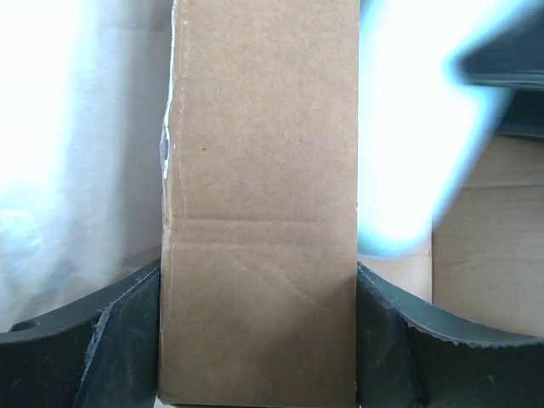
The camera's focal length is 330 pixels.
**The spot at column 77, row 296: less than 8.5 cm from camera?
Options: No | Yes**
No

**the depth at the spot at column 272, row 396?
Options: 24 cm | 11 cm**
11 cm

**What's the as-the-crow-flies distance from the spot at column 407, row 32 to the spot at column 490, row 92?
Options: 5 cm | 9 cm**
5 cm

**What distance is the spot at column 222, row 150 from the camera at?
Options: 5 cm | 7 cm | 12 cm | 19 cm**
12 cm

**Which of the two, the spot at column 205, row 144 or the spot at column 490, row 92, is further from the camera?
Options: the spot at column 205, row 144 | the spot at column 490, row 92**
the spot at column 490, row 92

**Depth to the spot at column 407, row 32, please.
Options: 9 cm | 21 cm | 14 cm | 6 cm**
14 cm

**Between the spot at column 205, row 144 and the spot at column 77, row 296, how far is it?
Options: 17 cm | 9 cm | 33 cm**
9 cm

